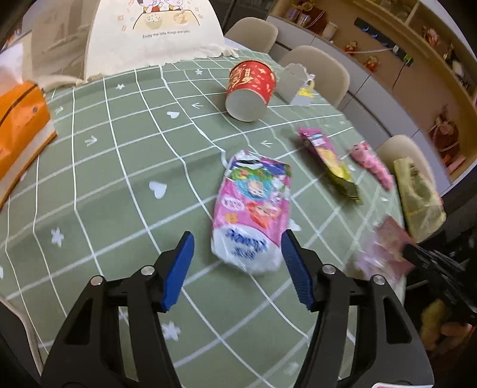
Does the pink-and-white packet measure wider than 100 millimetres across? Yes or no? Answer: no
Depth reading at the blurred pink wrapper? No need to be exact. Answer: Relative to the camera, the blurred pink wrapper sits at a depth of 146 millimetres.
